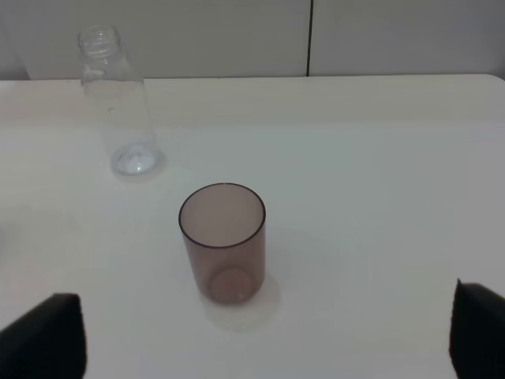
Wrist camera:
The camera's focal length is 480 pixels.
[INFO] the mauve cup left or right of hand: Left.
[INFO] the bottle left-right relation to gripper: Left.
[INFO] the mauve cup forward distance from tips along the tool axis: 28.0 cm.
